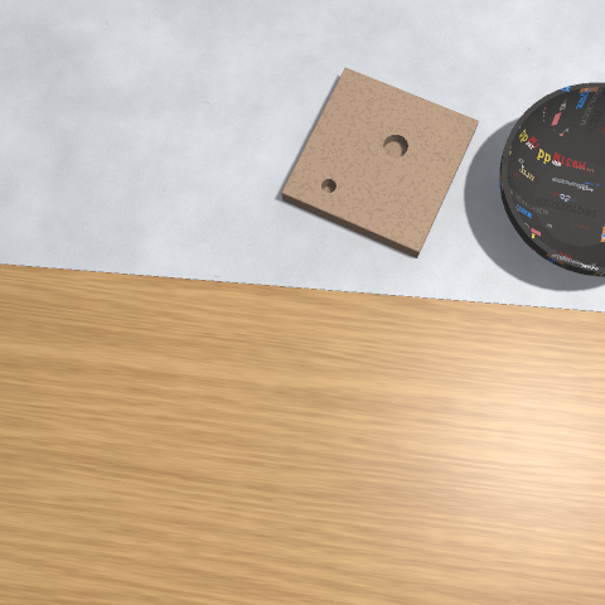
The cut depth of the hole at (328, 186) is 10 mm.
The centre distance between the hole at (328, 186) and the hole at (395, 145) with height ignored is 42 mm.
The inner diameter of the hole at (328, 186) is 8 mm.
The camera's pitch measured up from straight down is 14°.
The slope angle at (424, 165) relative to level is 0°.
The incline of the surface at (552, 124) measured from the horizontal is 58°.
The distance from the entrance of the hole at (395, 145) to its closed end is 9 mm.
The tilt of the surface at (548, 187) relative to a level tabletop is 0°.
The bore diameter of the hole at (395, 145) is 13 mm.
